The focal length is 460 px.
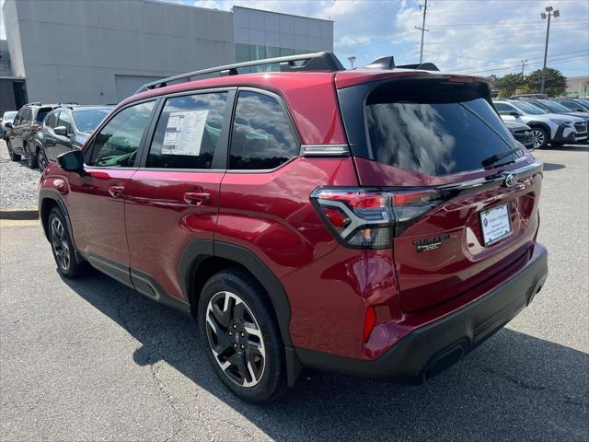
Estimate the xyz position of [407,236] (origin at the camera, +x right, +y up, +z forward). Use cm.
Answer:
(49, -7, 200)

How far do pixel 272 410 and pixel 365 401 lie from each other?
0.56m

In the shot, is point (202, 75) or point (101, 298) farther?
point (101, 298)

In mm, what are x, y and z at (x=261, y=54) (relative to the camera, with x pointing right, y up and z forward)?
(-3457, 17579, 48594)

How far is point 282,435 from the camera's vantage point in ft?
8.14

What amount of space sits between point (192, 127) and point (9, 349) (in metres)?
2.20

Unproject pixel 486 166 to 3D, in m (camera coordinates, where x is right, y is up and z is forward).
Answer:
(1.01, 0.29, 2.41)

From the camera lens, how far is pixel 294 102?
233cm

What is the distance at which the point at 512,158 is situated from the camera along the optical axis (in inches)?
105

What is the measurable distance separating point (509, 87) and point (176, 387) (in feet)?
274

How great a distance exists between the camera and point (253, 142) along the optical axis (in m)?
2.52

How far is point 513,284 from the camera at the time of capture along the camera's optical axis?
2502mm

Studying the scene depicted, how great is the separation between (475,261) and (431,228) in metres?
0.43

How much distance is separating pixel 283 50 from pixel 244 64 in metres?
49.6

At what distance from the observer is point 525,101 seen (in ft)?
56.4

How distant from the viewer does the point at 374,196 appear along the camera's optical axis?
198cm

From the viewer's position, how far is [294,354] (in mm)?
2348

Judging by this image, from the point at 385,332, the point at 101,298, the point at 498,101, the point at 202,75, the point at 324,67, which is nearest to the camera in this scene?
the point at 385,332

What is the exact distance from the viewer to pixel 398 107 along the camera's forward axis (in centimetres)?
223

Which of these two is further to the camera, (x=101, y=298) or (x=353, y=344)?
(x=101, y=298)

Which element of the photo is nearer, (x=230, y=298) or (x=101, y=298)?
(x=230, y=298)

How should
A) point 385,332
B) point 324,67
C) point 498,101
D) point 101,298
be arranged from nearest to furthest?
1. point 385,332
2. point 324,67
3. point 101,298
4. point 498,101

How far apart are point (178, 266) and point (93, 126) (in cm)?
768
